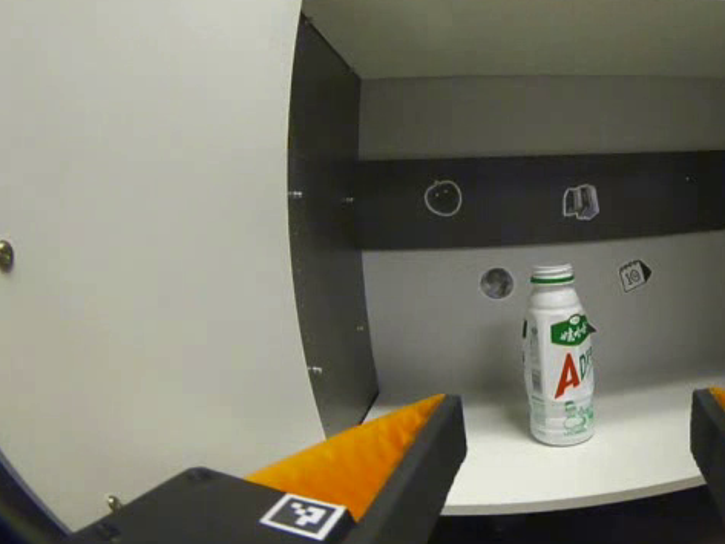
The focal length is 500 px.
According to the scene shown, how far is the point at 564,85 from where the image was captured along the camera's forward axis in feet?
1.588

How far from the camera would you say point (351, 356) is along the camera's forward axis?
1.673 ft

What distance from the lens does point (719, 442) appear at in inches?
4.18

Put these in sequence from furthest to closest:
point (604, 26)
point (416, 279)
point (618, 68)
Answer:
point (416, 279) > point (618, 68) > point (604, 26)

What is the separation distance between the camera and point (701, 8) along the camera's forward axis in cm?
26.2

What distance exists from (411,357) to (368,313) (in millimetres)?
79

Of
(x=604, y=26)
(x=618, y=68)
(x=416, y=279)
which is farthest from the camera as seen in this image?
(x=416, y=279)

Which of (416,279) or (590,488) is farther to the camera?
(416,279)

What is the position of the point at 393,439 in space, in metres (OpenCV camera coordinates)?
(0.005, 0.058, 0.145)

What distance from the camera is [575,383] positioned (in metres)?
0.408

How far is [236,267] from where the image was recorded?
0.894ft

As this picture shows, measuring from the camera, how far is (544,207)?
0.514m

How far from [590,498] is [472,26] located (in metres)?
0.464

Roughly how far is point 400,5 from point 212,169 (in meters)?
0.219

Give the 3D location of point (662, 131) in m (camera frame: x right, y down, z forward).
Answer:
(0.342, -0.182, 0.463)

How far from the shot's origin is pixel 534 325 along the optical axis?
16.53 inches

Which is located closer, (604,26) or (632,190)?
(604,26)

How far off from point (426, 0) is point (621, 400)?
1.651 feet

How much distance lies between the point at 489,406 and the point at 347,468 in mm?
449

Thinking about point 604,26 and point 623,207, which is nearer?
point 604,26

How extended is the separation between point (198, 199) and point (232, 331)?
0.081 metres

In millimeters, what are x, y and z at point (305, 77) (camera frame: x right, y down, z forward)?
(-56, -169, 369)

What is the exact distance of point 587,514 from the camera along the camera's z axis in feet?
1.691
